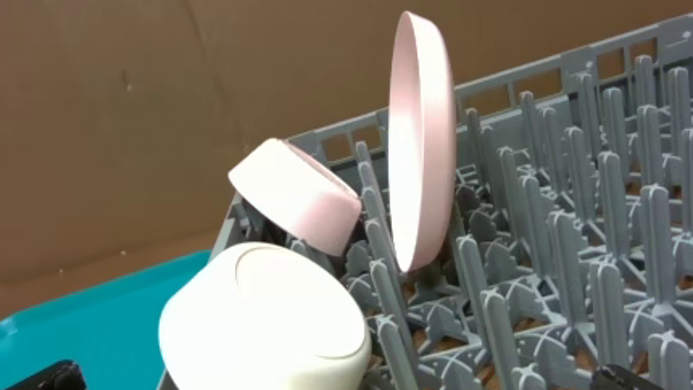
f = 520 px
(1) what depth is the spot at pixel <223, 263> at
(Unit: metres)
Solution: 0.284 m
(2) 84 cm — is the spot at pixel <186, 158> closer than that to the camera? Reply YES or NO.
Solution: YES
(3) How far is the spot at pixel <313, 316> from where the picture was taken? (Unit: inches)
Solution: 11.0 in
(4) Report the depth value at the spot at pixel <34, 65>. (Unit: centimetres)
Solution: 57.7 cm
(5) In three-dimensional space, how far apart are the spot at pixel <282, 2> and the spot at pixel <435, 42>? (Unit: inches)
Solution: 11.0 in
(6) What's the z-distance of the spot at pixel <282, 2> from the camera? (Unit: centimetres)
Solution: 54.4 cm
